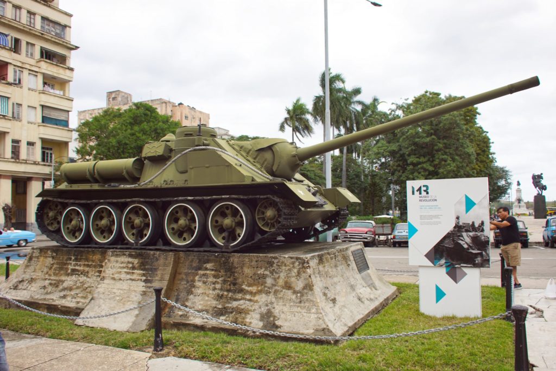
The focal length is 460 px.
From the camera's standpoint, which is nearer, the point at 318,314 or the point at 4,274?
the point at 318,314

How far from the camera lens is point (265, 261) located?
23.8 feet

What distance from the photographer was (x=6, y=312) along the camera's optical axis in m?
8.38

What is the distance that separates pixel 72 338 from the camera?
22.6ft

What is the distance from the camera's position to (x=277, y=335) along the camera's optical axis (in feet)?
20.7

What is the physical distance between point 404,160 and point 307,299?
25.5 meters

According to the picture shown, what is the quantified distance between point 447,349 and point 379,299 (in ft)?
9.35

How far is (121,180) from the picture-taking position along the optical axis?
9969 mm

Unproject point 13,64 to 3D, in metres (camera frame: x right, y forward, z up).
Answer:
(-21.70, 37.34, 9.93)

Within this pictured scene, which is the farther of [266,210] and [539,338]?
[266,210]

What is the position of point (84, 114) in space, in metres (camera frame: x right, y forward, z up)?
(-31.15, 73.31, 11.45)

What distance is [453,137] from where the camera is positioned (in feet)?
94.4

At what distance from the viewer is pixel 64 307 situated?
8.46 m

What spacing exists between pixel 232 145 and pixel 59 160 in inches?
1426

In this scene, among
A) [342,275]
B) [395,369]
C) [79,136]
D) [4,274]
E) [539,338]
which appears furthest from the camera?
[79,136]

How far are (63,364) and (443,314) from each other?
5.65 metres

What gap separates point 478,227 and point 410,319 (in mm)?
1810

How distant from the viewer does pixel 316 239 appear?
15828mm

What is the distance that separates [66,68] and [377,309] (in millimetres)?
41916

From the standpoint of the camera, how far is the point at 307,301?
6.62 m

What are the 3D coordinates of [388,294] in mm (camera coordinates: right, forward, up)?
(2215, 9133, -2177)

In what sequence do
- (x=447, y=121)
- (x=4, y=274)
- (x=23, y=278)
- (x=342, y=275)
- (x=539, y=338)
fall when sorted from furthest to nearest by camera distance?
1. (x=447, y=121)
2. (x=4, y=274)
3. (x=23, y=278)
4. (x=342, y=275)
5. (x=539, y=338)

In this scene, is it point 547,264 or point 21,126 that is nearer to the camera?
point 547,264
